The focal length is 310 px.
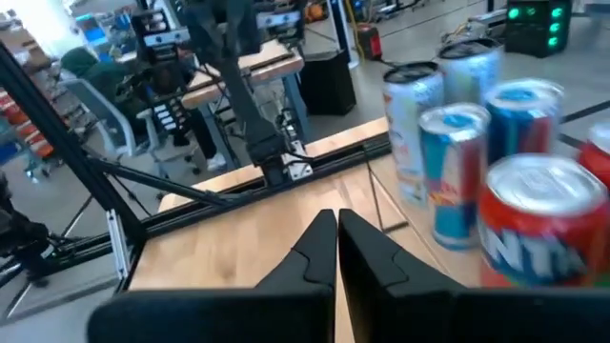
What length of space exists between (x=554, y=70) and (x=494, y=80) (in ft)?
9.823

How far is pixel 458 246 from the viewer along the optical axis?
0.296 m

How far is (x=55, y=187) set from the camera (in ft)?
12.021

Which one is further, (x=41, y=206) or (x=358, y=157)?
(x=41, y=206)

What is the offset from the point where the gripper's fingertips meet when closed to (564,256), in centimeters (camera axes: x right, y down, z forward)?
(13.3, 2.9, 6.2)

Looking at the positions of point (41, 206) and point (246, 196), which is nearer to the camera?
point (246, 196)

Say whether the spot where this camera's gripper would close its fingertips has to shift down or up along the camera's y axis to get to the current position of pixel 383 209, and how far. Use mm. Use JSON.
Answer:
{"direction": "down", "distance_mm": 54}

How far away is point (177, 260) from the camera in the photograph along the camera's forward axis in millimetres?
655

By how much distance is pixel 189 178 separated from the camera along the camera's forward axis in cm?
270.8

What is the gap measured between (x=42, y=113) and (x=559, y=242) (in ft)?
2.457

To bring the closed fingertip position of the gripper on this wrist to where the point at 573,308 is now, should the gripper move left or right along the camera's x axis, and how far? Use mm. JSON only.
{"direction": "right", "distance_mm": 21}

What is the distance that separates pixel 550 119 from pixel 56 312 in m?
2.532

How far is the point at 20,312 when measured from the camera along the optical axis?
1989 mm

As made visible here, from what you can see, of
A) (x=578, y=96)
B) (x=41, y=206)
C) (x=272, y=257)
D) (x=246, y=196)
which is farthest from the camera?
(x=41, y=206)

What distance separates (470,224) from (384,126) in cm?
61.6

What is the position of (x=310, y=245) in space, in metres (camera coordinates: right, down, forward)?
(0.001, 0.018, 0.077)

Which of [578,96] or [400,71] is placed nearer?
[400,71]

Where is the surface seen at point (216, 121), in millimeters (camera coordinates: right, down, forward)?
(-601, -333, 2095)

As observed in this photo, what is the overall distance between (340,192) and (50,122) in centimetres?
57.7

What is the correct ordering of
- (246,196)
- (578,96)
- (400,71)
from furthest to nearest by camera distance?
1. (578,96)
2. (246,196)
3. (400,71)

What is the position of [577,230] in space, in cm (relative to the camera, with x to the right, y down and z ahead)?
(14.3, 3.1, 16.3)

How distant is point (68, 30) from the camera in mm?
4309

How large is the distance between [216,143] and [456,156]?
6.746 feet

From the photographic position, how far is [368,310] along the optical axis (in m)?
0.073

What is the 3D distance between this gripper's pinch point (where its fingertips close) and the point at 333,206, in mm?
546

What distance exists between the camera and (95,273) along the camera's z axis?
2087mm

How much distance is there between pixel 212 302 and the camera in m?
0.036
